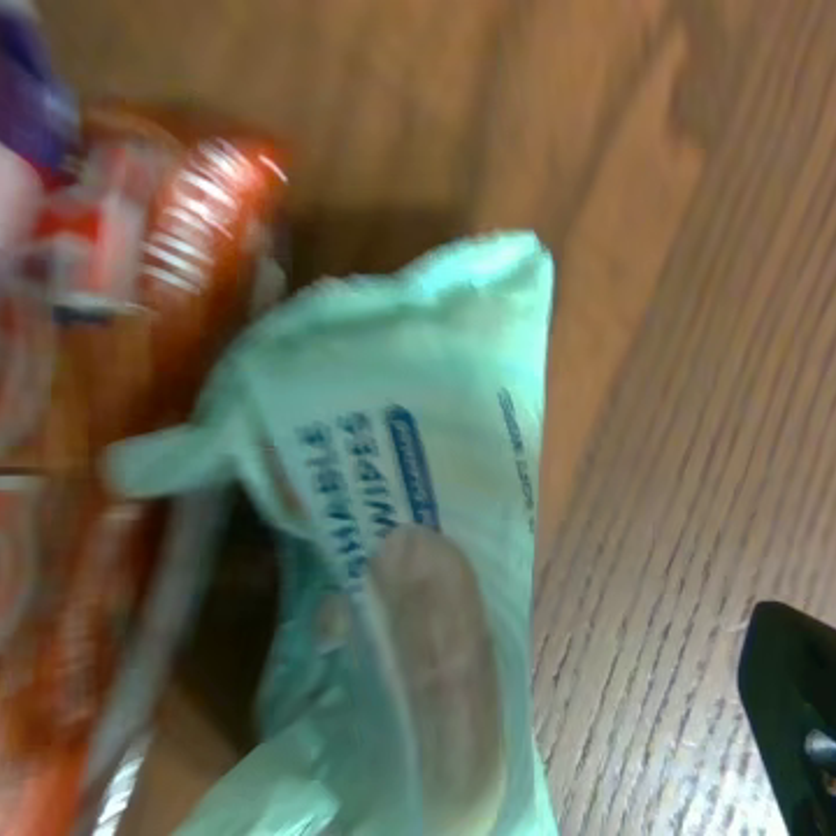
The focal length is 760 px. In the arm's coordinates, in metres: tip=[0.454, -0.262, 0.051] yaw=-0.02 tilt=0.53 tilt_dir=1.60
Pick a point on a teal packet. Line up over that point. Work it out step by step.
Teal packet: at (372, 405)
Going straight down, the gripper lands at: (342, 673)
Offset right in the image ≈ 0.004 m
Offset up in the image ≈ 0.037 m
Image right, in the arm's axes = (cos(yaw), sin(yaw)) = (cos(-0.02), sin(-0.02)) = (1.000, -0.020)
Image up, in the arm's axes = (-sin(yaw), cos(yaw)) = (0.020, 1.000)
Move = offset right · image right + offset up · image up = 0.004 · (1.000, -0.020) + 0.037 · (0.020, 1.000) = (0.005, 0.037) m
New position = tip + move = (0.454, -0.262) + (0.005, 0.037) = (0.459, -0.225) m
Length of the move = √(0.005² + 0.037²) = 0.037 m
Lined up already (within 0.02 m)? 0.037 ≥ 0.02, so no
